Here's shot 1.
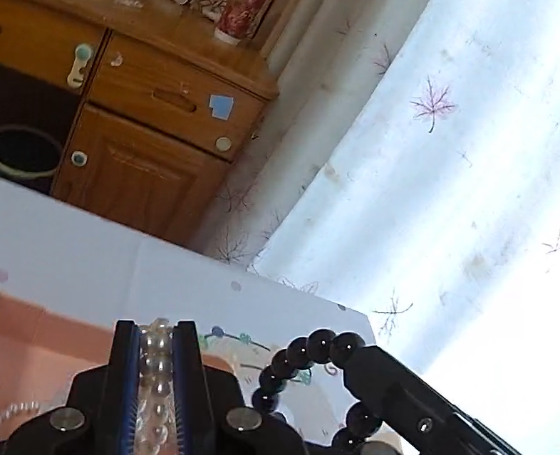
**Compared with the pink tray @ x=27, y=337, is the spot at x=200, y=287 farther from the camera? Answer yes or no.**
Yes.

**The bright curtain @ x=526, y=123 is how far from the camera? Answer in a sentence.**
It's about 41.9 cm away.

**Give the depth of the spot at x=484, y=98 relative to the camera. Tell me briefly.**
Roughly 49.3 cm.

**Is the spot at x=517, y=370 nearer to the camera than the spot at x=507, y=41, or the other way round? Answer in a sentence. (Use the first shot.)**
The spot at x=517, y=370 is closer to the camera.

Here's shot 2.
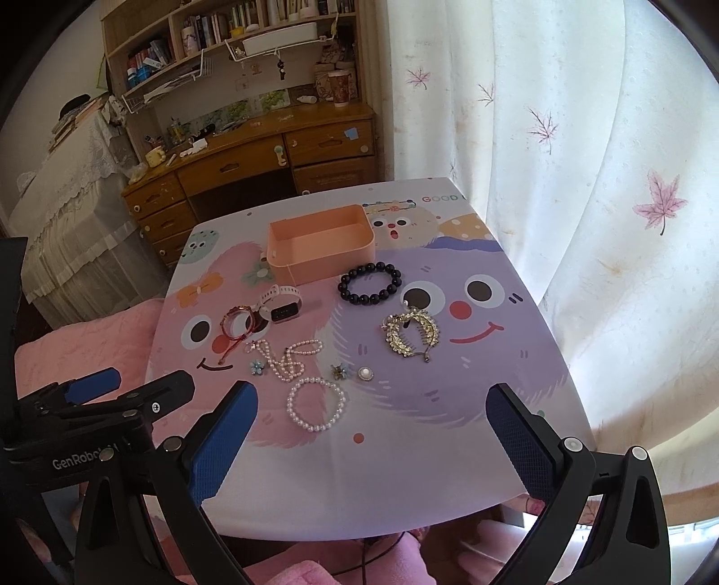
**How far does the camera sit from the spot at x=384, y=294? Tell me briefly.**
Estimated at 40.1 cm.

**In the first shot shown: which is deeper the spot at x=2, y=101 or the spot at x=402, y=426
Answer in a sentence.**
The spot at x=2, y=101 is more distant.

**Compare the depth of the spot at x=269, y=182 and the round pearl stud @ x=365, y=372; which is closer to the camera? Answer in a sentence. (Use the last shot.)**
The round pearl stud @ x=365, y=372 is the nearer one.

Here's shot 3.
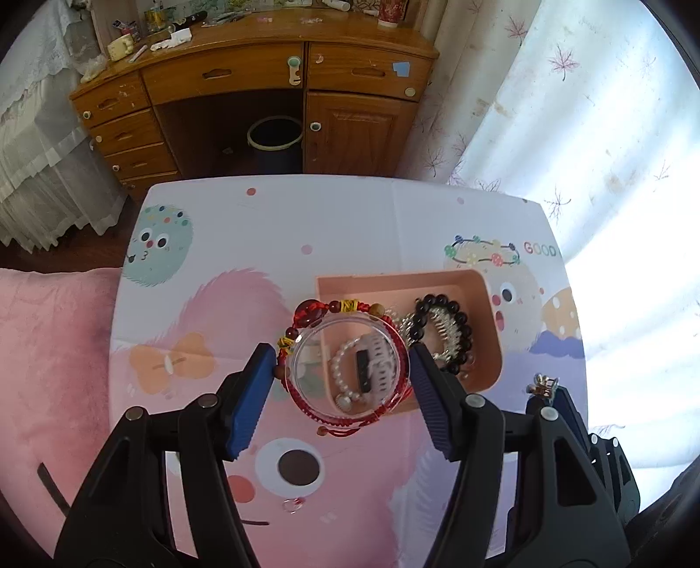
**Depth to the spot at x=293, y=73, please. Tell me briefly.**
Somewhere near 56.2 cm.

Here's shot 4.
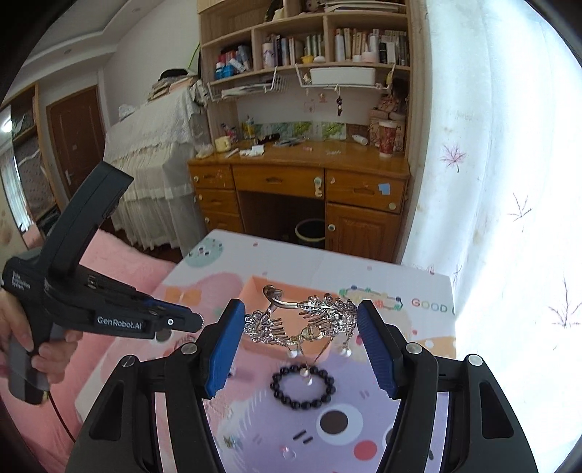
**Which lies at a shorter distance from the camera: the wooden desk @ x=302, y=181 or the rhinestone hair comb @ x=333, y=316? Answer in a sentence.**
The rhinestone hair comb is nearer.

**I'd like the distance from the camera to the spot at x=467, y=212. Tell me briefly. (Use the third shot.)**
Roughly 35.4 cm from the viewpoint.

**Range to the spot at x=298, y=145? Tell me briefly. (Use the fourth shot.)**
Around 114.1 cm.

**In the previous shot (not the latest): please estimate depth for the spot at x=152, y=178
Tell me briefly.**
Roughly 84.7 cm.

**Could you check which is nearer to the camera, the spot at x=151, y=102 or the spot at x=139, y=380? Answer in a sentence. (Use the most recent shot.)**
It's the spot at x=139, y=380.

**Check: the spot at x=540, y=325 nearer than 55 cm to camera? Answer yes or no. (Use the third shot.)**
Yes.

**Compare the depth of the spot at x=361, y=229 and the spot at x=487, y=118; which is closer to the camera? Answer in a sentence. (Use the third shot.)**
The spot at x=361, y=229 is nearer.

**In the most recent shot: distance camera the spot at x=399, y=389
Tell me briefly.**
Around 6.2 cm.

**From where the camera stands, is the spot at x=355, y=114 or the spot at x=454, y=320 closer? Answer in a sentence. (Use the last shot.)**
That would be the spot at x=454, y=320.

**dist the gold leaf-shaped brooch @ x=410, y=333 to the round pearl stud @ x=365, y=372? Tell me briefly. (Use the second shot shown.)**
Best guess: 8.4 cm.

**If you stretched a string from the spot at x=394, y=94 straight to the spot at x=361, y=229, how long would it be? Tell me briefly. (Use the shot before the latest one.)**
Around 57.8 cm, point to point.

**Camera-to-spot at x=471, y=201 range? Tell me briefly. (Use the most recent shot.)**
Approximately 37.2 cm.

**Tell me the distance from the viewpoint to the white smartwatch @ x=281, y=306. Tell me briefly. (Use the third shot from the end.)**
41.9 cm or so.

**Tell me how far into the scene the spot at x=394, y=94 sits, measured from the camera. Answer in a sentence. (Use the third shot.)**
That's 63.8 cm.

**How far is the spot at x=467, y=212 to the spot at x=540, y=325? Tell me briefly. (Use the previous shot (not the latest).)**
About 19.6 cm apart.

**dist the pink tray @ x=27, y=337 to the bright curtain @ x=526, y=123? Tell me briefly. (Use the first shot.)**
Around 51.2 cm, point to point.

